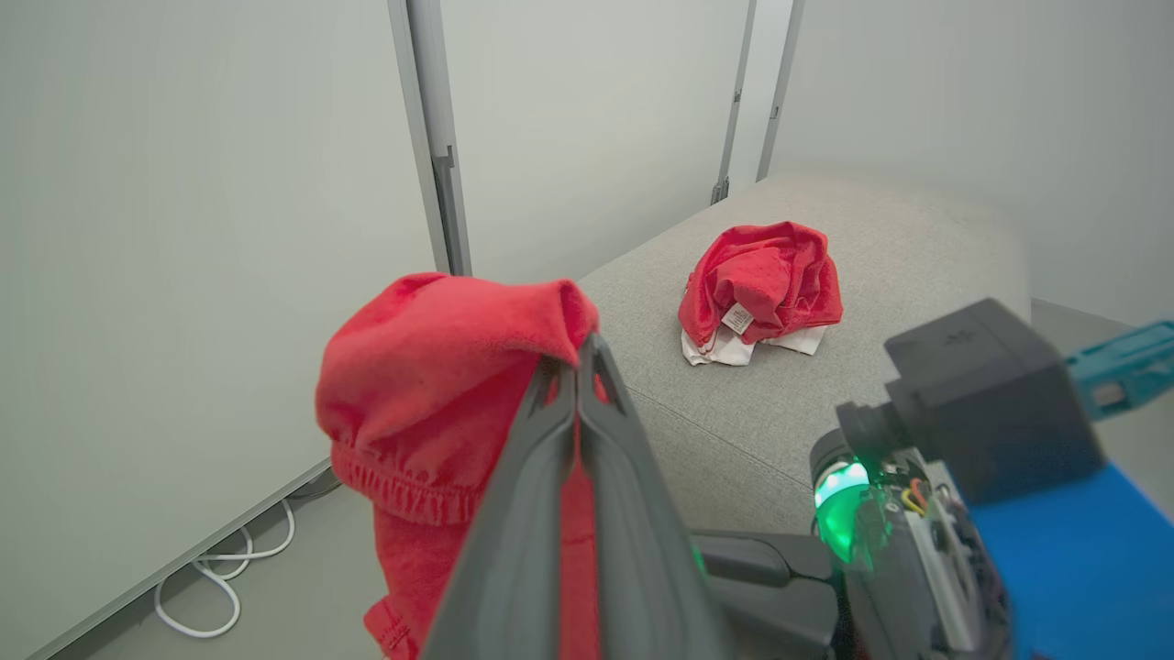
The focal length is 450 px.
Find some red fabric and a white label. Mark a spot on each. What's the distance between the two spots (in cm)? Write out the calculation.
Red fabric: pixel (764, 269), depth ~ 43.0 cm
White label: pixel (739, 317), depth ~ 46.0 cm
Offset across the image ~ 4.9 cm
Depth offset = 46.0 - 43.0 = 3.0 cm
Distance = sqrt(offset across the image**2 + depth offset**2) = sqrt(4.9**2 + 3.0**2) = 5.7 cm
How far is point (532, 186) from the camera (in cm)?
86.2
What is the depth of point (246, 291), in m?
0.535
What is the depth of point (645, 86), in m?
1.011
